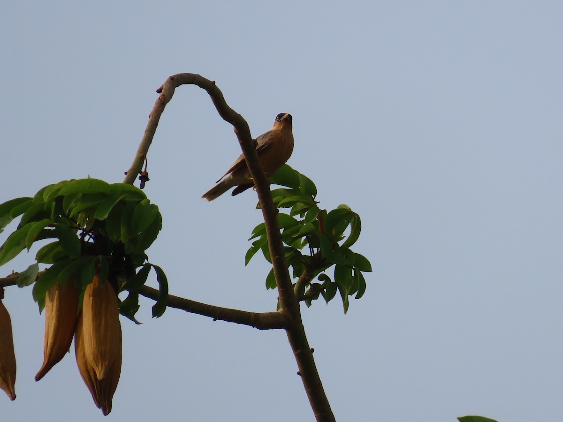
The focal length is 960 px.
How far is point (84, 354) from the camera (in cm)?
118.7
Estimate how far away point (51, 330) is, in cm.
121.1
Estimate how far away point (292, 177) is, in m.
2.024
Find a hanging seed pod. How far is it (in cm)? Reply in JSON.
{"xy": [99, 342], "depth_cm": 117.5}
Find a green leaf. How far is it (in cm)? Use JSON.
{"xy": [161, 293], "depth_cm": 141.7}
